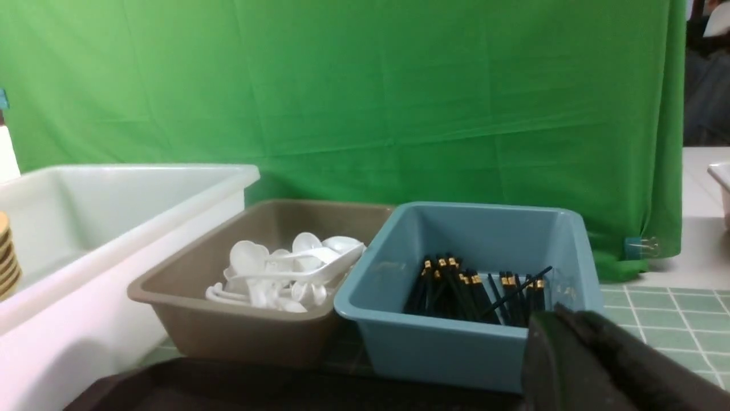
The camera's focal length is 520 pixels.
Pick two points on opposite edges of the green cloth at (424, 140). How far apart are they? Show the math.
Real size ≈ 104.2 cm
Opposite edges: (13, 140), (681, 140)
Size in the image = 681 - 13 = 668 px
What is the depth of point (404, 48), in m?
0.677
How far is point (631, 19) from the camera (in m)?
0.582
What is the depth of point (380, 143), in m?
0.728
